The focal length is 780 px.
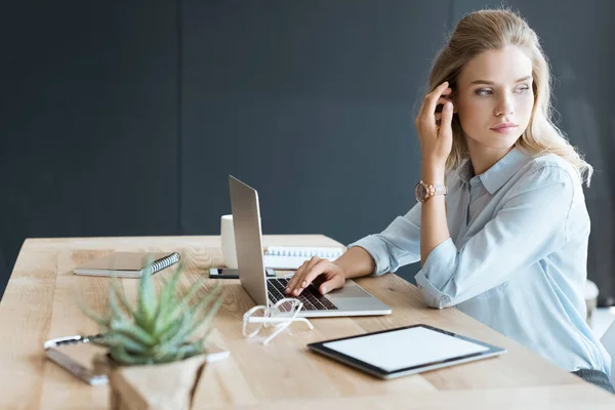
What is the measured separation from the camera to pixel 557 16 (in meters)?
4.38

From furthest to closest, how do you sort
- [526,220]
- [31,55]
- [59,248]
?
[31,55], [59,248], [526,220]

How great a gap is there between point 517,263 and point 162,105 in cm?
265

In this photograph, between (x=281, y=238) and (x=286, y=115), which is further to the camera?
(x=286, y=115)

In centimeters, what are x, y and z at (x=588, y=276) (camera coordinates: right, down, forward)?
(164, 41, 456)

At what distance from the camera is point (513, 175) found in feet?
6.11

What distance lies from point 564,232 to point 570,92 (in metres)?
2.97

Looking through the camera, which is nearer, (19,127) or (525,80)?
(525,80)

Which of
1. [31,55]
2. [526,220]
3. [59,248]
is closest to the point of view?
[526,220]

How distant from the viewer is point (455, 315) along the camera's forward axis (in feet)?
5.27

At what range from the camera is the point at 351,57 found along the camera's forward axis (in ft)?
13.7

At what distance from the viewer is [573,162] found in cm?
185

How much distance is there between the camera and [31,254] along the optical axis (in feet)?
7.21

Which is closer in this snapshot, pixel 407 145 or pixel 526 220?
pixel 526 220

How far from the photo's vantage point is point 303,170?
4160 mm

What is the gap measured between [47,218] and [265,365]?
9.69 ft

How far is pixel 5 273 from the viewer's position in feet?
12.9

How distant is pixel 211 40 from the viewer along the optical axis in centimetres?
400

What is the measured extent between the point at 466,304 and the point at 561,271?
8.9 inches

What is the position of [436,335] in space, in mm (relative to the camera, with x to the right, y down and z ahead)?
(228, 231, 1389)

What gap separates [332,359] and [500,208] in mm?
711

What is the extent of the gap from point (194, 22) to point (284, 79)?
0.54m

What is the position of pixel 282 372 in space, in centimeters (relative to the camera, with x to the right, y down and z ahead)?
(-4, 26, 120)
